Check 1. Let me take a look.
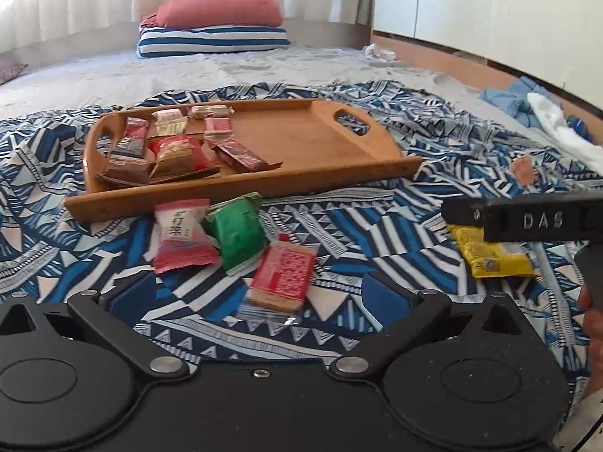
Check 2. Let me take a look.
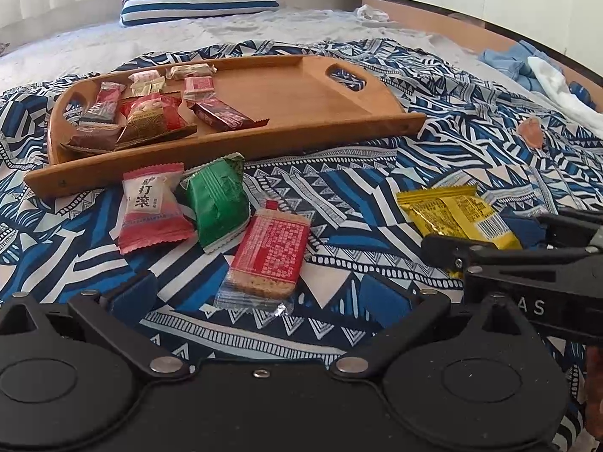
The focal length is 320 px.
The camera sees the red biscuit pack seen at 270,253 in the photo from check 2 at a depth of 0.171 meters.
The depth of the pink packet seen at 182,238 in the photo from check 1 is 0.218 meters.
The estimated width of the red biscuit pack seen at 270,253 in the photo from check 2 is 0.036 meters.
